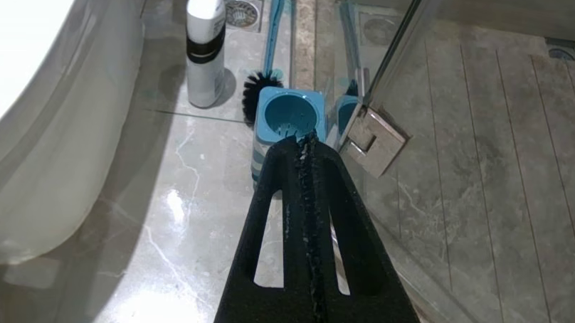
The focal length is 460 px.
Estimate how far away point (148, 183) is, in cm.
78.9
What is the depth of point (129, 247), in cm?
73.5
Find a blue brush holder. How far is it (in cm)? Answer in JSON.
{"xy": [290, 107], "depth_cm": 72.2}
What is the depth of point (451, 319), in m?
0.690
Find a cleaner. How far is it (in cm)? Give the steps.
Pixel: (205, 73)
Edges: (187, 37), (224, 37)
Span in the image = 224 - 187 = 37 px
True span ≈ 6.0 cm
Depth = focal length · true span / span in the image = 460 · 6.0 / 37 = 74.6 cm
